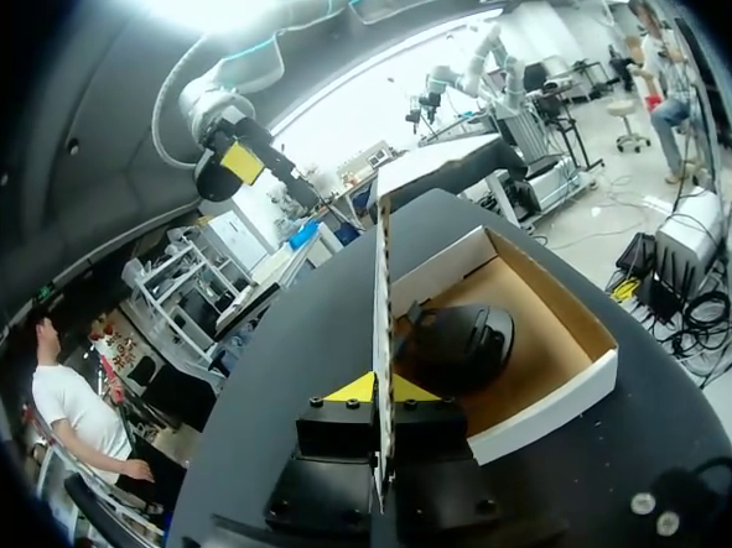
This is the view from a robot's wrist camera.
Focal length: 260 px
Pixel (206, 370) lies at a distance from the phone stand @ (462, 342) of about 3.39 m.
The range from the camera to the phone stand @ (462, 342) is 0.18 m.
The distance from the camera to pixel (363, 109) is 3.87 m.
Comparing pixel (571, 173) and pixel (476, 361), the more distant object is pixel (571, 173).
